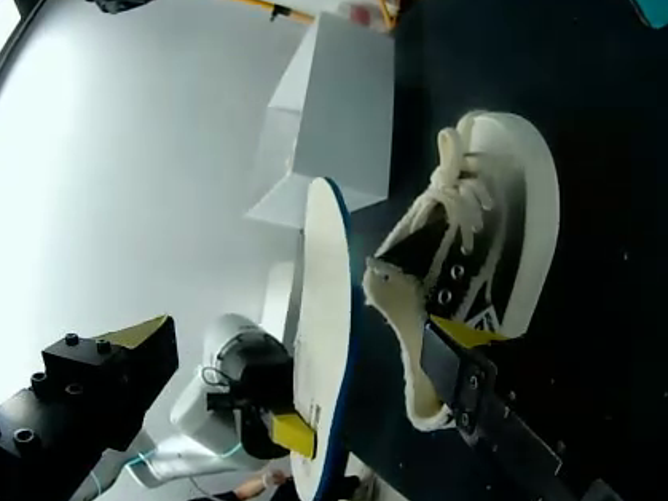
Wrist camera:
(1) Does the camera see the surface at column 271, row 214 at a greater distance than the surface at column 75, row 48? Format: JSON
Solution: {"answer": false}
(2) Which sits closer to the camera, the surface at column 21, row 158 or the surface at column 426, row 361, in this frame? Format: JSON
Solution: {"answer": "surface at column 426, row 361"}
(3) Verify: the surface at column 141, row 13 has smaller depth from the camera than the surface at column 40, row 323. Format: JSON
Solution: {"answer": false}
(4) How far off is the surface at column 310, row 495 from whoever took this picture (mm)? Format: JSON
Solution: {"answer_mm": 205}
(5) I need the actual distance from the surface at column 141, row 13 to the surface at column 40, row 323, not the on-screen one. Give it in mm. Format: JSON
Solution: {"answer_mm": 1822}
